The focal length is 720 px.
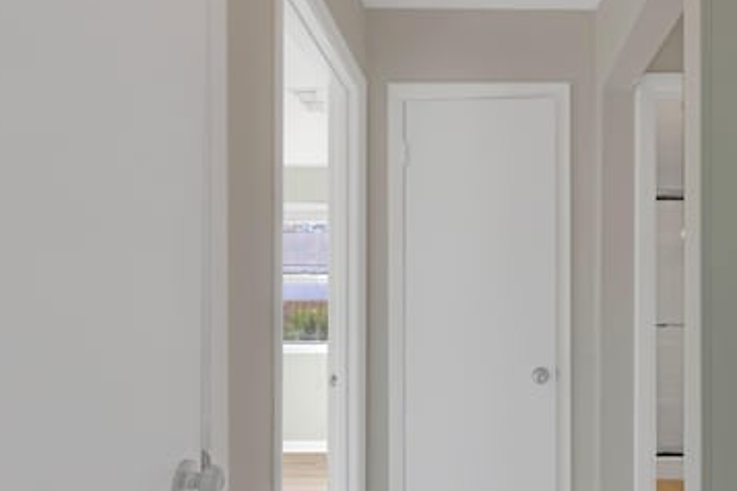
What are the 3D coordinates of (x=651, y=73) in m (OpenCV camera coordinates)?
(1.11, -0.68, 2.77)

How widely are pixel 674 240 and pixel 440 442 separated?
2.31 metres

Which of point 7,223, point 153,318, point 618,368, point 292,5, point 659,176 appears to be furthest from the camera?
point 659,176

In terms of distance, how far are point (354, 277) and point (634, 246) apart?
1.09m

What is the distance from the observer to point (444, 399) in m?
2.89

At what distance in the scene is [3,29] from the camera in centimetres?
82

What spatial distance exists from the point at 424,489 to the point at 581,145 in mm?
1536

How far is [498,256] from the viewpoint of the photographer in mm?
2882

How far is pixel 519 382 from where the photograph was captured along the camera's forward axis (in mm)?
2837

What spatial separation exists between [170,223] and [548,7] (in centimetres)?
222

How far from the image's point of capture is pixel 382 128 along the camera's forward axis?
9.81 ft

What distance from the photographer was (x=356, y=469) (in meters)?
2.74

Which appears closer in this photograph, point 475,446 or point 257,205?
point 257,205

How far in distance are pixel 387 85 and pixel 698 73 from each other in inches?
67.8

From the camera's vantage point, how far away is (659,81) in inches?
108

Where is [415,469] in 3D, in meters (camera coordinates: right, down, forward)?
(0.19, 0.91, 2.89)

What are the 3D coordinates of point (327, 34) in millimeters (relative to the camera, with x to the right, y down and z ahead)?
(-114, -647, 2353)

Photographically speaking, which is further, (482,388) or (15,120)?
(482,388)

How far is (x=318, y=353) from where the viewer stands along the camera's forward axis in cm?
571

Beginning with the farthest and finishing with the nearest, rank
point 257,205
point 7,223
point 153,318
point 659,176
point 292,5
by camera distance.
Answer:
point 659,176
point 292,5
point 257,205
point 153,318
point 7,223

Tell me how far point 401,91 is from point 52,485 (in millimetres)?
2363

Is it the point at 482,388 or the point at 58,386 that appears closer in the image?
the point at 58,386

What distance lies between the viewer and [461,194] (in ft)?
9.63
